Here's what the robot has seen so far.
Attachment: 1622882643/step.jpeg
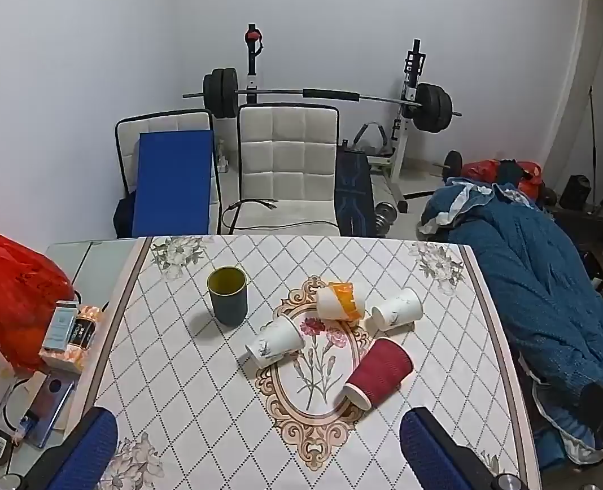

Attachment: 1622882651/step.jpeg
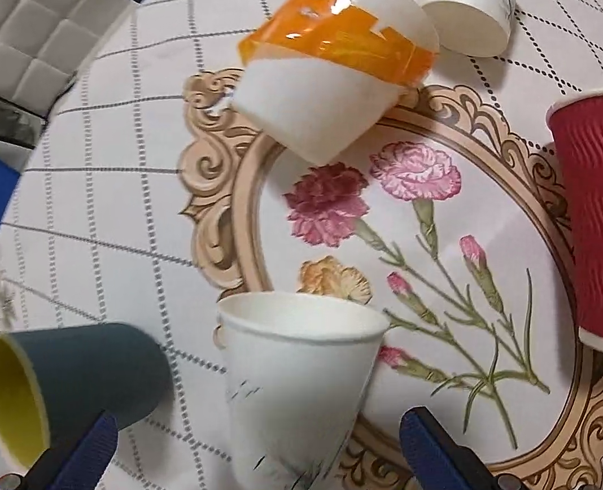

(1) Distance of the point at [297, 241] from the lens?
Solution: 19 cm
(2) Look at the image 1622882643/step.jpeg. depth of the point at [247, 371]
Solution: 60 cm
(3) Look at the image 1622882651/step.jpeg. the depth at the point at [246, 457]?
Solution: 13 cm
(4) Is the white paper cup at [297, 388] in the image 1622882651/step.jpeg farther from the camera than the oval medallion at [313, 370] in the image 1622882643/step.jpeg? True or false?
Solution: false
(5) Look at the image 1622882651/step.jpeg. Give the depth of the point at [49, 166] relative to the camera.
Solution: 26 cm
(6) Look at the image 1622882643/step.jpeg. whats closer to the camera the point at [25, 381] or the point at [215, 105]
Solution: the point at [25, 381]
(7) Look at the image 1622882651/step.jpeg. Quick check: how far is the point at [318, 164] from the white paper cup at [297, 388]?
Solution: 10 cm
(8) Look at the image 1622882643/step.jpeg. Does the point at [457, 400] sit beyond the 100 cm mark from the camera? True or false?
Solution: false
